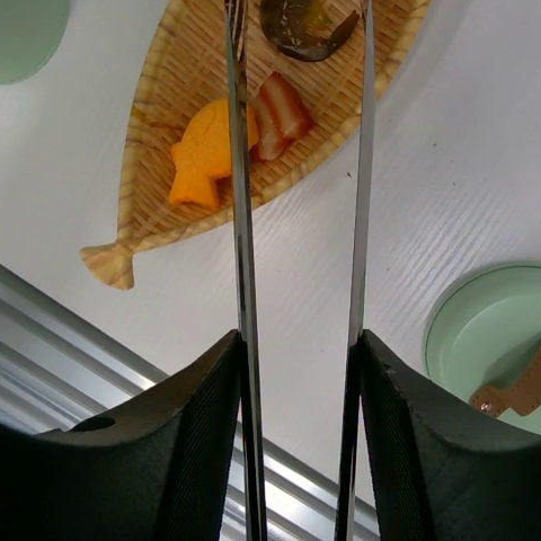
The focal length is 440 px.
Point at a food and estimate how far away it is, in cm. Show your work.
Pixel: (291, 23)
Edges: (263, 30), (353, 30)
Apparent size = 353 − 263 = 90 px
True size ≈ 4.6 cm
Distance = focal length × true size / apparent size = 440 × 4.6 / 90 = 22.5 cm
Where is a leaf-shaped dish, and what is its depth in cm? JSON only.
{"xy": [183, 76], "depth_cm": 22.7}
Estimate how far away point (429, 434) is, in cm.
6.7
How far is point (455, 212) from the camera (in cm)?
25.1
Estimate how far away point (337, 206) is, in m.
0.258
